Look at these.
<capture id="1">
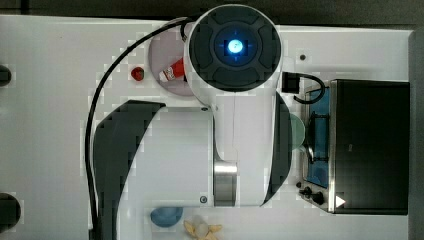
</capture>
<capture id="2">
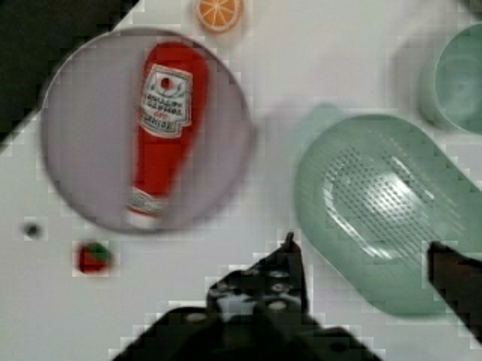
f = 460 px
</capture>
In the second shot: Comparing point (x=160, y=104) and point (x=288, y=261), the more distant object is point (x=160, y=104).
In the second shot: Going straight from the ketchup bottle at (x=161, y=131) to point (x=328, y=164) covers two hundred one millimetres.
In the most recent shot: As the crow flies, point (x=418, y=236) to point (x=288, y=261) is four hundred fifty-one millimetres.
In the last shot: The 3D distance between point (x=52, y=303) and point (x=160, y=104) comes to two hundred eighty-four millimetres.
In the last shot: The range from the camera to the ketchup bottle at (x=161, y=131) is five hundred forty-nine millimetres.
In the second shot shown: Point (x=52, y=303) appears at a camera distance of six hundred one millimetres.
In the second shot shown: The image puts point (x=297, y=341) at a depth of eighty-eight millimetres.
